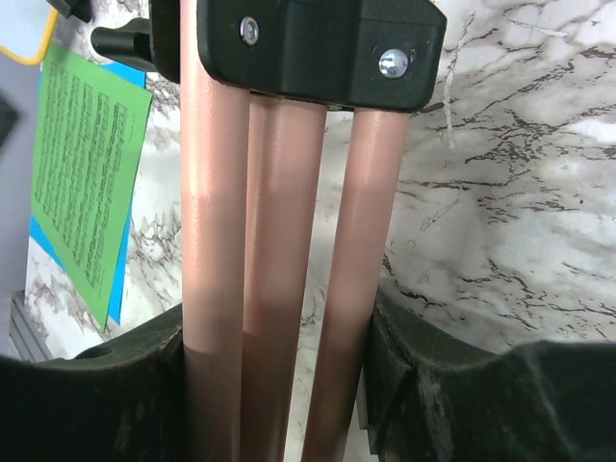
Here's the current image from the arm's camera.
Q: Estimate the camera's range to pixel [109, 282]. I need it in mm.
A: 318 mm
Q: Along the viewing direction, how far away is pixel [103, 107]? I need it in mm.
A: 326 mm
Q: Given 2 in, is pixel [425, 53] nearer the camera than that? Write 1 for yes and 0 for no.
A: 0
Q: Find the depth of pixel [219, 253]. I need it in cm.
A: 7.4 cm
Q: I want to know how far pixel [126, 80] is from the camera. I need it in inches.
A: 11.6 in
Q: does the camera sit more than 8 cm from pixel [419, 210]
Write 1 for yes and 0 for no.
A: 1
